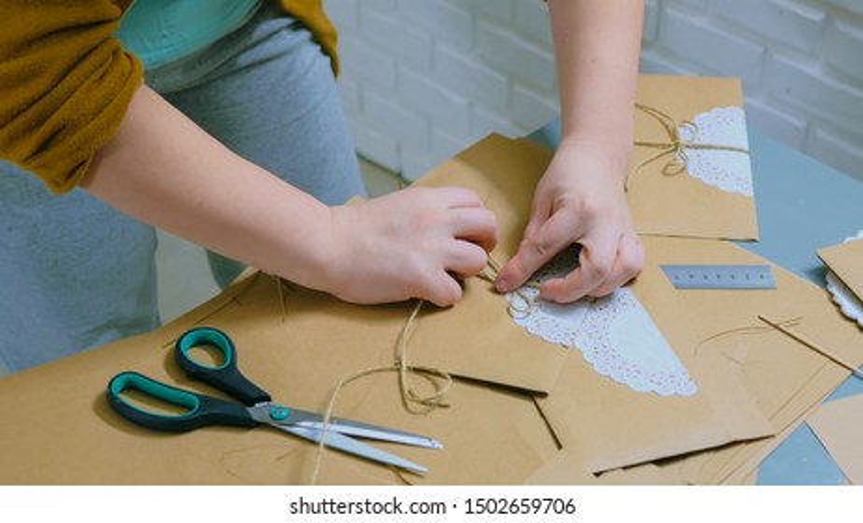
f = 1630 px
(1) Tell me how far into the scene the paper cutout at [604, 333] sits, measured from the camera. Measure in feet. Roughly is fine.
Solution: approximately 4 feet
(2) what depth is the jute string at [417, 370] at
Measure in feet. Roughly is fine.
Solution: approximately 4 feet
(3) How far is the scissors from me, looking through this camera (feet)? Roughly is fine.
Solution: approximately 4 feet
